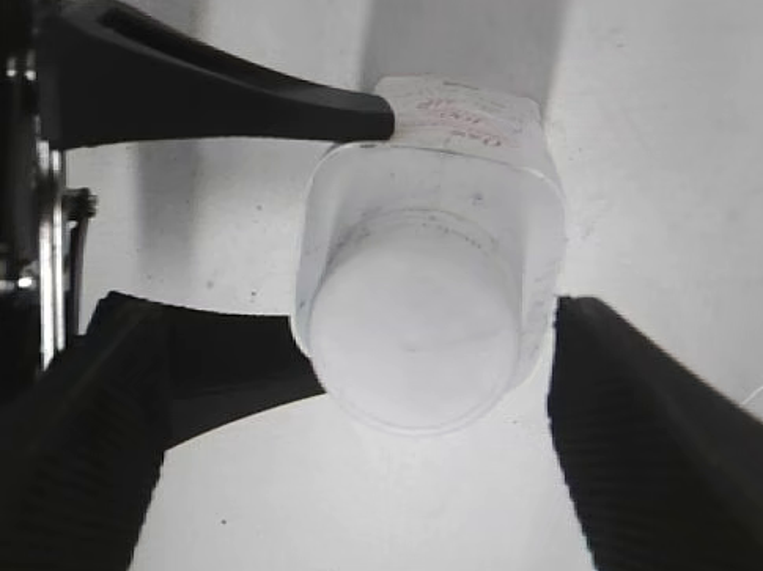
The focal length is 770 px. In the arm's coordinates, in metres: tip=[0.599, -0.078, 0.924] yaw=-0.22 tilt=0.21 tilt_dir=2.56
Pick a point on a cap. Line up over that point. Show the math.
Cap: pixel (411, 310)
Where the gripper would land: (375, 314)
Error right in the image ≈ 0.006 m
Error up in the image ≈ 0.001 m
Image right, in the arm's axes = (cos(yaw), sin(yaw)) = (cos(-0.22), sin(-0.22)) = (0.976, -0.218)
Image up, in the arm's axes = (-sin(yaw), cos(yaw)) = (0.218, 0.976)
Move = error right × image right + error up × image up = 0.006 × (0.976, -0.218) + 0.001 × (0.218, 0.976) = (0.006, 0.000) m
Goal = tip + move = (0.599, -0.078) + (0.006, 0.000) = (0.605, -0.078) m
Distance to move = √(0.006² + 0.000²) = 0.006 m
Lined up to begin with (within 0.02 m)? 0.006 < 0.02, so yes
